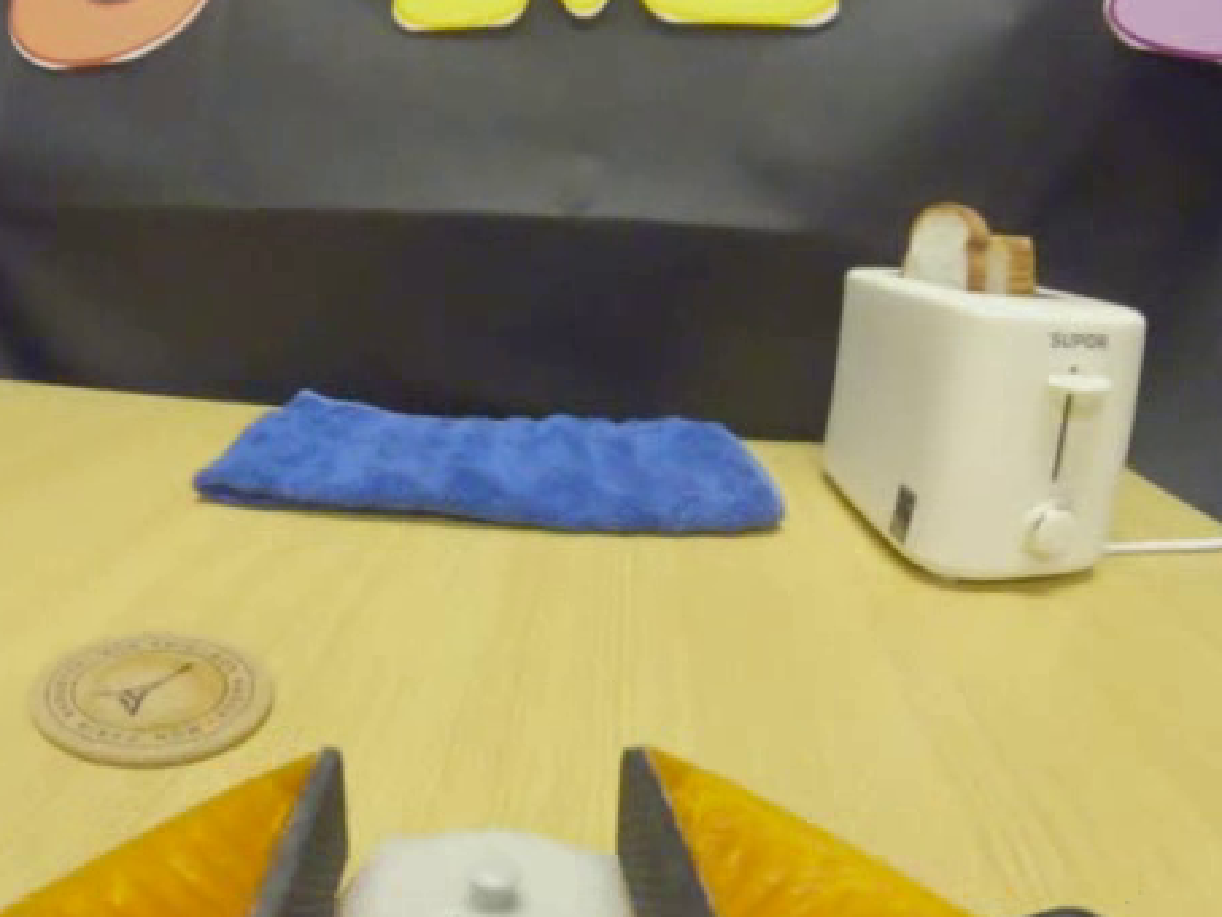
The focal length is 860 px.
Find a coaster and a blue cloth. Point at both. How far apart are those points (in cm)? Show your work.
Coaster: at (147, 699), depth ≈ 27.0 cm
Blue cloth: at (589, 476), depth ≈ 51.0 cm
Offset across the image ≈ 19.2 cm
Depth offset = 51.0 - 27.0 = 24.0 cm
Total distance = √(offset across the image² + depth offset²) = √(19.2² + 24.0²) = 30.7 cm
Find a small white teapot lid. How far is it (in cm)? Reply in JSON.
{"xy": [481, 907], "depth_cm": 11.0}
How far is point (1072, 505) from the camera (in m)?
0.362
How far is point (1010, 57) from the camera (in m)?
0.491
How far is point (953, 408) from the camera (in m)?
0.382
